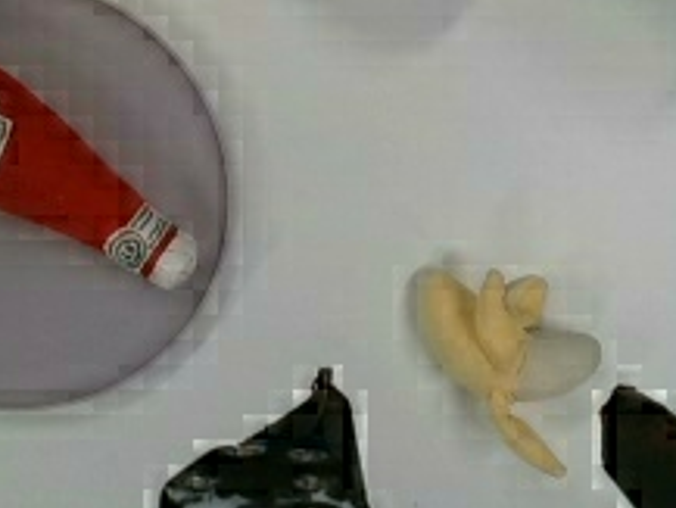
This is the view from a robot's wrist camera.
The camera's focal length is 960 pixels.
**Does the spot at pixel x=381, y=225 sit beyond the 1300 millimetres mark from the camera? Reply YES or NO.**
NO

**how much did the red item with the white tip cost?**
i can't tell what it cost from the photo.

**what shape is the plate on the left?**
the plate looks round.

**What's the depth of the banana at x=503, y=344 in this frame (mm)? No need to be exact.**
Estimated at 569 millimetres.

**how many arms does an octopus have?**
an octopus has eight arms.

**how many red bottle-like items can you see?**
there is one red bottle-like item.

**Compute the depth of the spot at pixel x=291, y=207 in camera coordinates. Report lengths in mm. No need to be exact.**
Somewhere near 577 millimetres.

